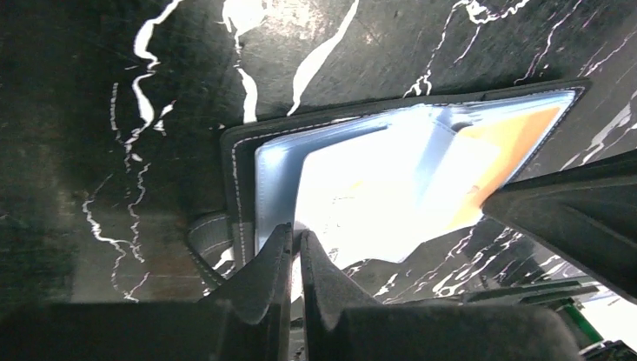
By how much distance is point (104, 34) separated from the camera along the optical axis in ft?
0.290

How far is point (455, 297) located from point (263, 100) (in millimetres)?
303

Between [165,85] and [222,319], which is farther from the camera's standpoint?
[165,85]

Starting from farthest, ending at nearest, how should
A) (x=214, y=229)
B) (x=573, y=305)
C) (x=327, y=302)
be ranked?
1. (x=573, y=305)
2. (x=214, y=229)
3. (x=327, y=302)

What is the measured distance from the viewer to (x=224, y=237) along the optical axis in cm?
16.0

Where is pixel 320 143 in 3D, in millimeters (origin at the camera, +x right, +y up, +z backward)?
(0, 14, -139)

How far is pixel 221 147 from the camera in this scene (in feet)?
0.412

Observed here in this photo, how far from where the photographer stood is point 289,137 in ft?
0.435

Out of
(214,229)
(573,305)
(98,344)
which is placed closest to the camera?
(98,344)

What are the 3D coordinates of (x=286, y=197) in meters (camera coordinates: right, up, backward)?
(-0.013, -0.007, -0.153)

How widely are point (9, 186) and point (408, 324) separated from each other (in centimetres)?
12.4

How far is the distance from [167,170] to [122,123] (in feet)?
0.076

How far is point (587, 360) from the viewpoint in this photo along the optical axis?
45.6 centimetres

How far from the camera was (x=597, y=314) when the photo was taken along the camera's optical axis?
65.2 centimetres

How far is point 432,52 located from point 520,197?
10.9cm

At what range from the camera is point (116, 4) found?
0.085m

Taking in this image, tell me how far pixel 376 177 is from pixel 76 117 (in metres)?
0.113

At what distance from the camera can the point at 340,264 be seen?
0.210 m

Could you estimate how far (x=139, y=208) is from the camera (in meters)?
0.131

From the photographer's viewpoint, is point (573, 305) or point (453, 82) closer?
point (453, 82)

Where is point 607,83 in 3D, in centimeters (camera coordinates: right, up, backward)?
(13.7, 4.6, -18.4)

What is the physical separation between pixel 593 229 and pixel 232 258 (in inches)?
6.91

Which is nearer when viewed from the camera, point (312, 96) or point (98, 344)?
point (98, 344)
